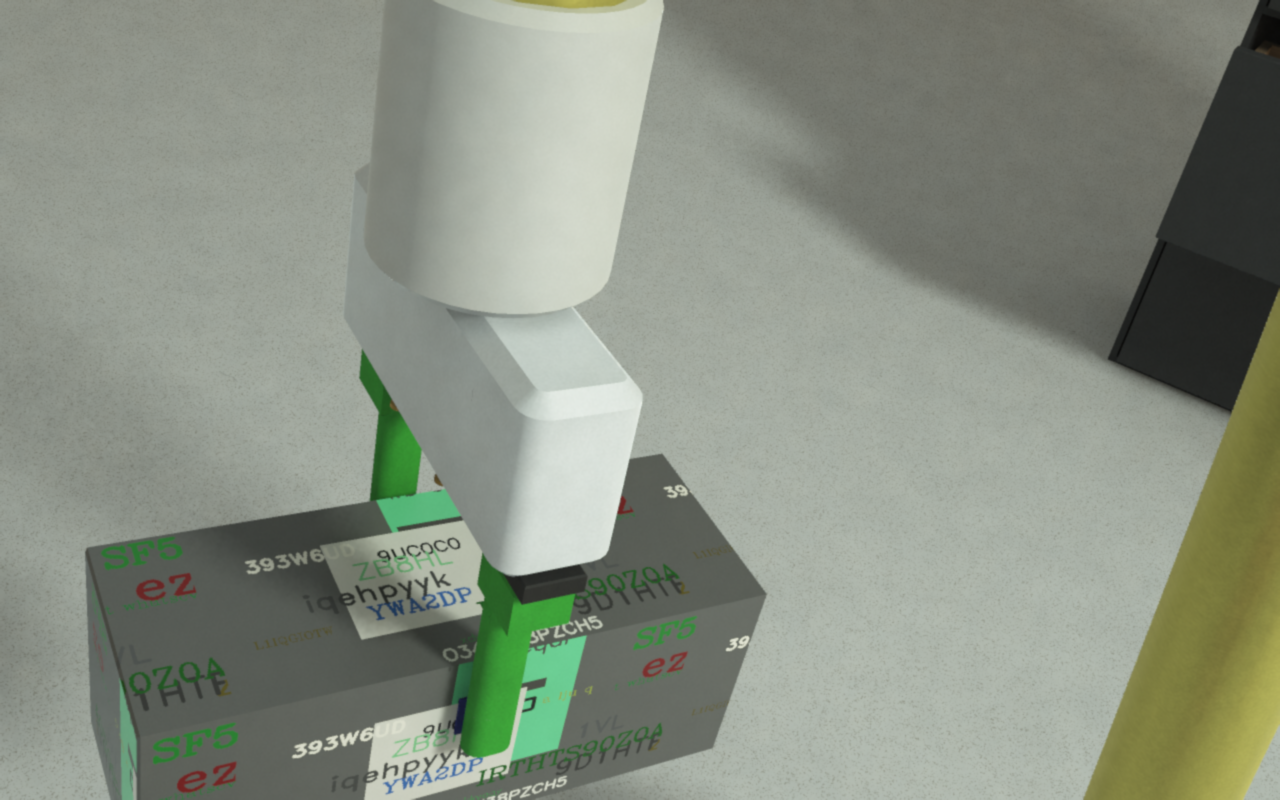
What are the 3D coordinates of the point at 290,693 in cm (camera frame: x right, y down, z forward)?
(-9.0, 7.5, 35.9)

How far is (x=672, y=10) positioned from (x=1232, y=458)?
1.61 metres

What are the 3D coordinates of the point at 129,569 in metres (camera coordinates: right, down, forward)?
(-0.139, 0.046, 0.382)

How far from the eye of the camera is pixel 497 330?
1.058 feet

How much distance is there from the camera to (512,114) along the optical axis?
11.64 inches

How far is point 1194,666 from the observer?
0.46 metres

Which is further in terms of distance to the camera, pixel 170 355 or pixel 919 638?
pixel 170 355

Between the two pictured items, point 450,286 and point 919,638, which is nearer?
point 450,286

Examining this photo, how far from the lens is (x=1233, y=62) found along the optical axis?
3.411 feet

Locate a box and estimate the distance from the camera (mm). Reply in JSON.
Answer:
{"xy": [387, 654], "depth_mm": 376}

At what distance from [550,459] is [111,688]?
0.485 ft

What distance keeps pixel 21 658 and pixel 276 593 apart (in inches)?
19.42

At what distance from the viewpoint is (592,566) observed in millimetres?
420

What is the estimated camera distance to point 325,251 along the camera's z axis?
1.23 meters

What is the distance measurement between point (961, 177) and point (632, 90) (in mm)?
1373

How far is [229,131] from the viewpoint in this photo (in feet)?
4.58

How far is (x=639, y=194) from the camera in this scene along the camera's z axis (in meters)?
1.44

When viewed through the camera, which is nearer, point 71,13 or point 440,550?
point 440,550
